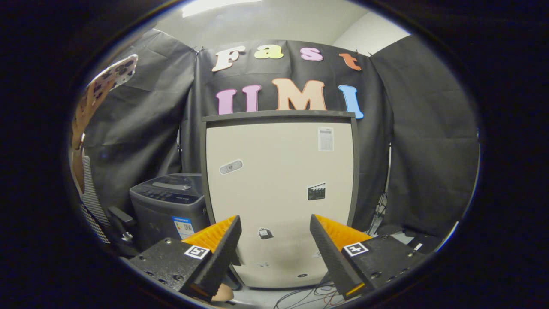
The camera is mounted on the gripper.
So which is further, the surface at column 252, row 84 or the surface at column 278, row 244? the surface at column 252, row 84
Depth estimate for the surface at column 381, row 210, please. 0.804m
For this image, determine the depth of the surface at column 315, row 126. 0.288m
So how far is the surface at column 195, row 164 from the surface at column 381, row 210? 1.402m
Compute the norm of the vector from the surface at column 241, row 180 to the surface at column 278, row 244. 0.208m
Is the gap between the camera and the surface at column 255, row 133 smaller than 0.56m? yes
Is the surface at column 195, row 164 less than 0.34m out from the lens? no
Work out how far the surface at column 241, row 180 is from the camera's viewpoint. 0.290m
